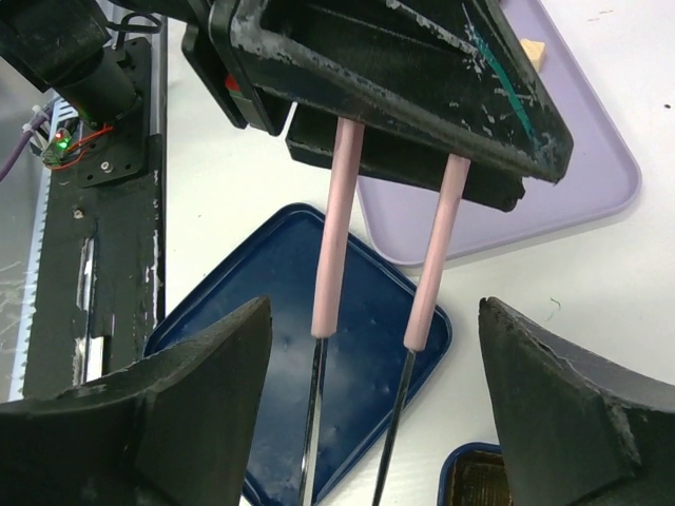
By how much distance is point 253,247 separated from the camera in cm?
39.9

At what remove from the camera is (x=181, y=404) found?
0.280ft

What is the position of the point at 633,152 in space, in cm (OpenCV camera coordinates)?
(24.6, -8.4, 35.7)

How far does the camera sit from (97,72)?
0.449 meters

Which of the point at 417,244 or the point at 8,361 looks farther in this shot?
the point at 8,361

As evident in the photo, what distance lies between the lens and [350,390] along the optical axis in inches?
12.97

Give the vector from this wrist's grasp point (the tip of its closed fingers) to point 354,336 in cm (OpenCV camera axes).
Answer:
(0.2, 4.6, 19.7)

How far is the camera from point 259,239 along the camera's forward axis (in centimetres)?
40.0

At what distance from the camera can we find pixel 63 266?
436 millimetres

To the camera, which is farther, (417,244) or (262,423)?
(417,244)

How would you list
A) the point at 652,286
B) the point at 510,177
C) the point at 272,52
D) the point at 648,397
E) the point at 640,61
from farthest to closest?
1. the point at 640,61
2. the point at 652,286
3. the point at 510,177
4. the point at 272,52
5. the point at 648,397

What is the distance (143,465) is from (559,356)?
7.8 centimetres

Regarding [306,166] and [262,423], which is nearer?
[262,423]

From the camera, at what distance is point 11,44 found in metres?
0.383

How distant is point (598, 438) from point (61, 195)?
1.702 ft

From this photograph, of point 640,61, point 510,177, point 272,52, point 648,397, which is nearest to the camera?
point 648,397

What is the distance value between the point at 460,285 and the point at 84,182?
1.232 ft

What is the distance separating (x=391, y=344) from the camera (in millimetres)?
336

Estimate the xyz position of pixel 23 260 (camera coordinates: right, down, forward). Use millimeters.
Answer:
(-292, 8, 452)

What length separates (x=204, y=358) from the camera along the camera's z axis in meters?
0.096

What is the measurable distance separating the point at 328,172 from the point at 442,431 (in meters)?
0.239

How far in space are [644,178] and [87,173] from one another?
0.511 meters

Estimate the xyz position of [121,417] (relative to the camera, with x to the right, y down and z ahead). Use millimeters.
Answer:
(-30, 23, 67)

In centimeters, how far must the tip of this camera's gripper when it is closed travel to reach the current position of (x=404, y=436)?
19.8

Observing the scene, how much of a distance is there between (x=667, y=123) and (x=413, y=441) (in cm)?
33.3

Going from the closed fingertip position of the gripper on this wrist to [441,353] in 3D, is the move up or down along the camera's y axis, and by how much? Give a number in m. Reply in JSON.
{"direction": "down", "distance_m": 0.055}

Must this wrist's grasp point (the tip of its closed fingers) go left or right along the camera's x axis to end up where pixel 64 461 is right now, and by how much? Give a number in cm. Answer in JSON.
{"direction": "left", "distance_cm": 4.4}
